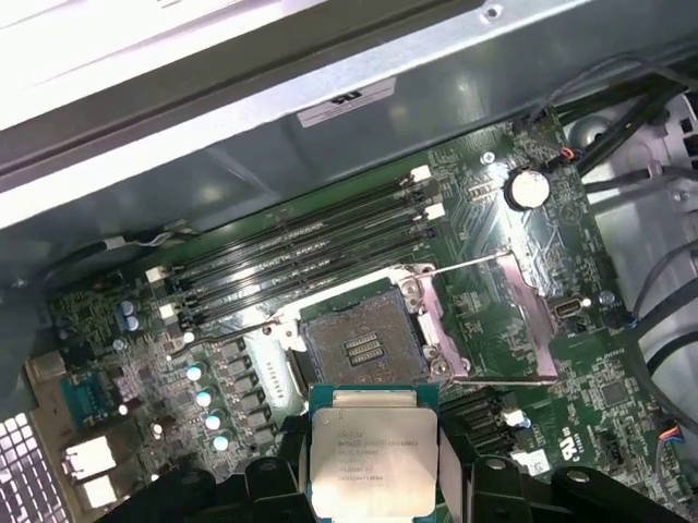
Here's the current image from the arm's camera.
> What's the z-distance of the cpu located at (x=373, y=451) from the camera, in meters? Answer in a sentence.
Seen from the camera, the cpu located at (x=373, y=451) lies at a depth of 0.141 m.
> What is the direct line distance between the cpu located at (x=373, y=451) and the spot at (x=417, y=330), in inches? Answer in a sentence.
distance from the cpu located at (x=373, y=451) to the spot at (x=417, y=330) is roughly 4.1 in
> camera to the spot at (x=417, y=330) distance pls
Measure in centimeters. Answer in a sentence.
Seen from the camera, the spot at (x=417, y=330) lies at a depth of 23.8 cm.
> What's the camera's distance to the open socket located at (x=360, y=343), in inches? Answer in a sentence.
The distance from the camera to the open socket located at (x=360, y=343) is 9.4 in.
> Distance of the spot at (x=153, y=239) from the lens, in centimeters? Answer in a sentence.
The spot at (x=153, y=239) has a depth from the camera of 21.6 cm.
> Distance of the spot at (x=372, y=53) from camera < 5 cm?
no
